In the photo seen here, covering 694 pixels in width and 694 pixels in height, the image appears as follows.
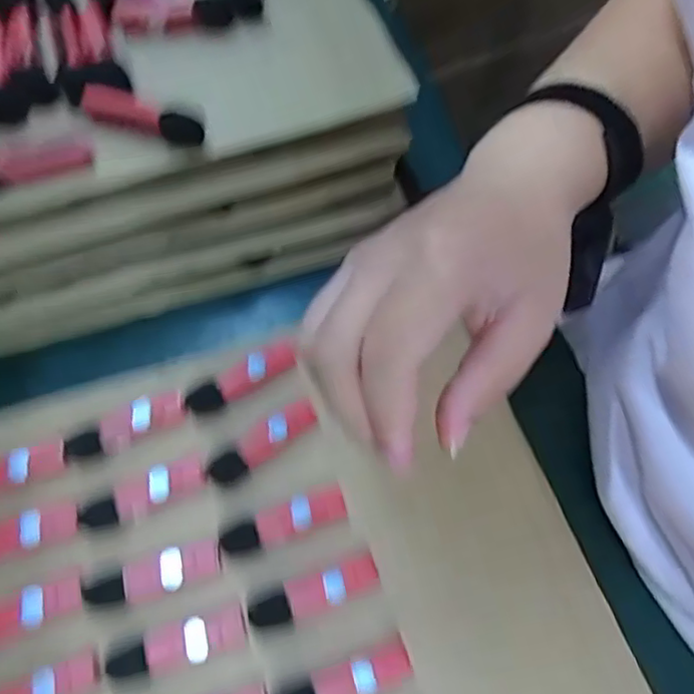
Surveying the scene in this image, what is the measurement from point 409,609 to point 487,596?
39 mm

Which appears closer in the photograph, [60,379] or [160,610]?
[160,610]

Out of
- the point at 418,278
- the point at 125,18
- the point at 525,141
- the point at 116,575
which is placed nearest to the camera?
the point at 418,278

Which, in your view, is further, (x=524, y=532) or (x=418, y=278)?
(x=524, y=532)

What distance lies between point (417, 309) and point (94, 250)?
217 mm

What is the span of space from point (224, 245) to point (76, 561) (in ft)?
0.610

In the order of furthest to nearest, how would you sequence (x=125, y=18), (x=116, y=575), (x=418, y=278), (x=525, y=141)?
(x=125, y=18) → (x=116, y=575) → (x=525, y=141) → (x=418, y=278)

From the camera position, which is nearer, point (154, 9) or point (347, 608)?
point (347, 608)

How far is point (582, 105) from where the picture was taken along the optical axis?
0.276m

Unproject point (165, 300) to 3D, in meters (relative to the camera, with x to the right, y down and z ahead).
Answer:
(-0.109, -0.028, 0.375)

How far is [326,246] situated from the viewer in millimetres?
389

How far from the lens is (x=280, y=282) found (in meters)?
0.393

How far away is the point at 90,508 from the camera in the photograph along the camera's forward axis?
319 mm

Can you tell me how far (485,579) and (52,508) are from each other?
0.220m

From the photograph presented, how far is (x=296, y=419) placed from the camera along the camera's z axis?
1.096 feet

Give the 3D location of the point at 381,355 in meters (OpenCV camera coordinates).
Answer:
(0.011, 0.003, 0.202)

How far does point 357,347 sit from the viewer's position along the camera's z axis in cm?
21.1

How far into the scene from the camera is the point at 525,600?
30.5 centimetres

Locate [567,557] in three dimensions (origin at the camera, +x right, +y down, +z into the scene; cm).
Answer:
(10.9, 10.4, 31.2)

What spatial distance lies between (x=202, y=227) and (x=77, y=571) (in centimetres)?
19.1

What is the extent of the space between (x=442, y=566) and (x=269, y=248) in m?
0.203

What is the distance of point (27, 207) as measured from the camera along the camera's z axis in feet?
1.028

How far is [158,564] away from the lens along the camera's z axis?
30.5 centimetres
